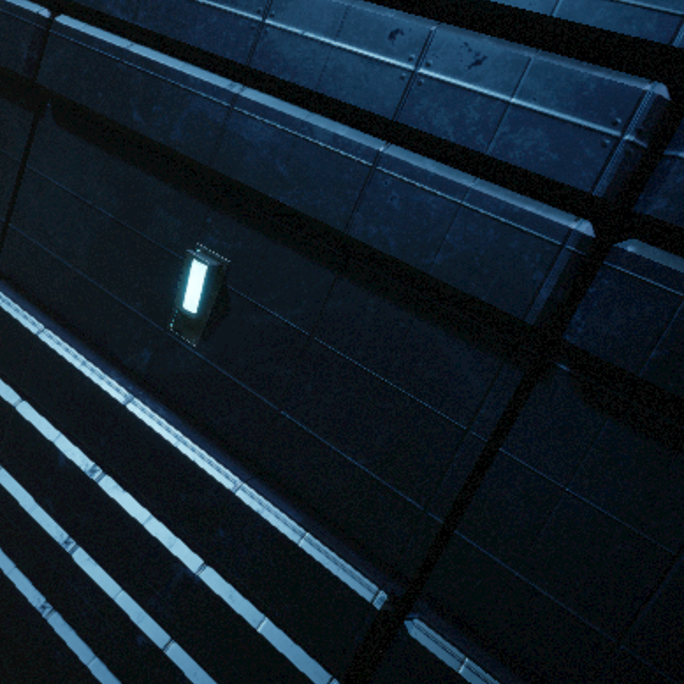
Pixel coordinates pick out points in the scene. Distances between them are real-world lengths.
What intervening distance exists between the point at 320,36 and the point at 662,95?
2.50 m

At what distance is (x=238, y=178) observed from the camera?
15.8 ft

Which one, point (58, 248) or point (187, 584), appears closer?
point (187, 584)

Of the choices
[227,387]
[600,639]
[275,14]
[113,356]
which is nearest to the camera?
[600,639]

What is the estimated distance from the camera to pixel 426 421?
176 inches

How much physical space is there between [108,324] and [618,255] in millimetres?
4841

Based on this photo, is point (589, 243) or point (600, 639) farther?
point (600, 639)

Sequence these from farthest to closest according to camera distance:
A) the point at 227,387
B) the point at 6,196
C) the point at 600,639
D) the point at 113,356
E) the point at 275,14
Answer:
the point at 6,196 > the point at 113,356 > the point at 227,387 > the point at 275,14 > the point at 600,639

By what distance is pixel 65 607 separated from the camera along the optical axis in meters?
6.18

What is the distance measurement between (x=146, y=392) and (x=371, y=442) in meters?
2.56

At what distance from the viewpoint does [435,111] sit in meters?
4.03

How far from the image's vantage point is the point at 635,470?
153 inches

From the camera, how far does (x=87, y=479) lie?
232 inches

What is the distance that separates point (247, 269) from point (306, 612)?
298cm

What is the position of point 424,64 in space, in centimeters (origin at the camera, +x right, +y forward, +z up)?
(60, 403, 204)

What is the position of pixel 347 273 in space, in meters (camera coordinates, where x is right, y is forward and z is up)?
(0.04, 4.66, 0.58)

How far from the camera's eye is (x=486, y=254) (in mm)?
3965

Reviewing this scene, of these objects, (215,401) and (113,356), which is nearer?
(215,401)

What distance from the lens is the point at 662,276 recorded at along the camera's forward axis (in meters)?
3.53

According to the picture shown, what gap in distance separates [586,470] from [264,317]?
2819mm

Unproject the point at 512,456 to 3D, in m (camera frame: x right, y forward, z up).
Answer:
(1.23, 4.22, -0.82)

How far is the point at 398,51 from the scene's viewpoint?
4108 millimetres

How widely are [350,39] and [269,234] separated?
1716mm
